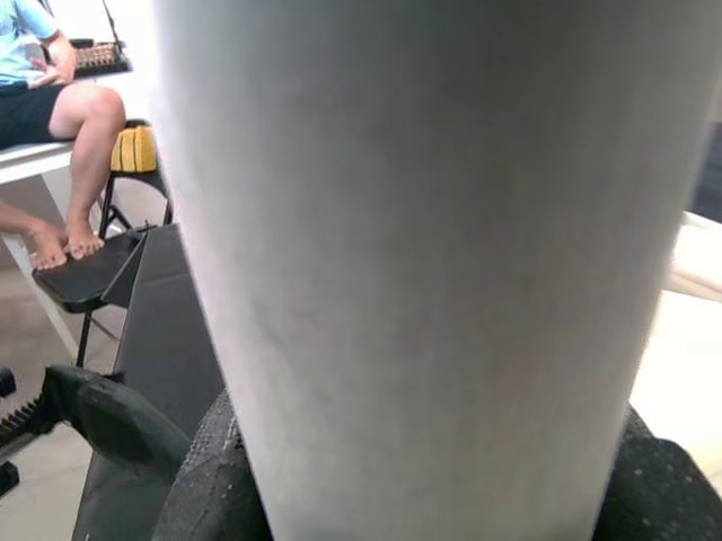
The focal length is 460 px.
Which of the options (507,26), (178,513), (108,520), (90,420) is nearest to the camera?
(507,26)

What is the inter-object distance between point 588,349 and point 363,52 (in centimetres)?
3.6

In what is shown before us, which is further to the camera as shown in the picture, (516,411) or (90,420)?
(90,420)

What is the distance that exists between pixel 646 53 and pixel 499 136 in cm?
1.2

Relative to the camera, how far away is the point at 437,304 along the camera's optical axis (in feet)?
0.137

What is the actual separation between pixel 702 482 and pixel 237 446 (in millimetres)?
62

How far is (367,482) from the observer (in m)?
0.054

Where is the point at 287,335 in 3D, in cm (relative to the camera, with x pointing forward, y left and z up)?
(4.7, 0.7, -0.7)

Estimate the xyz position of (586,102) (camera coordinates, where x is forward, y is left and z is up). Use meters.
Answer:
(0.035, -0.017, 0.013)

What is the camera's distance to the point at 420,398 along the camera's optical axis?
47 millimetres

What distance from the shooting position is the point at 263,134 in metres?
0.037

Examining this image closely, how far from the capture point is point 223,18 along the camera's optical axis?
0.111ft

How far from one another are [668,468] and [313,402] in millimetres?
49

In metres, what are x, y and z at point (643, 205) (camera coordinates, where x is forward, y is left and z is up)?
(0.041, -0.025, 0.005)

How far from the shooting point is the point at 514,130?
0.116ft

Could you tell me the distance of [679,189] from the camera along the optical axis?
0.042m

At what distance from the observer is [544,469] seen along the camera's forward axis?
55 millimetres

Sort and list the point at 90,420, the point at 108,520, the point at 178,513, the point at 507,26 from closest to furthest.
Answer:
the point at 507,26
the point at 178,513
the point at 90,420
the point at 108,520

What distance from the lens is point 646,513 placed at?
5.8cm

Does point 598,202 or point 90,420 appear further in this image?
point 90,420

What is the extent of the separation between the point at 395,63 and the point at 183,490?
5.8cm

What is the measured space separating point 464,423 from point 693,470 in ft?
0.122

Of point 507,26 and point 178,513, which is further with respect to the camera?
point 178,513
